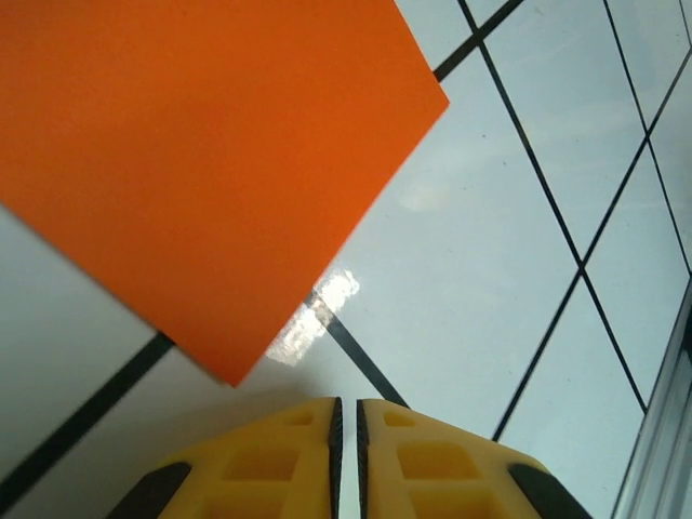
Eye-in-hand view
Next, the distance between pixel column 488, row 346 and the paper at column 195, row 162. About 104mm
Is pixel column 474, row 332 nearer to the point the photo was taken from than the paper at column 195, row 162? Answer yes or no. No
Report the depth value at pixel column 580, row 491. About 174mm
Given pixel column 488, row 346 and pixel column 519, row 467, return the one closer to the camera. Pixel column 519, row 467
